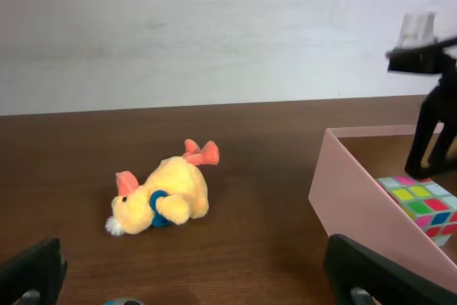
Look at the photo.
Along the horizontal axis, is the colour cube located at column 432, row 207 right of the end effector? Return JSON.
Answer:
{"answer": true}
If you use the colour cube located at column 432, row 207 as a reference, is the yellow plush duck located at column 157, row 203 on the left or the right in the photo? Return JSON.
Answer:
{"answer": "left"}
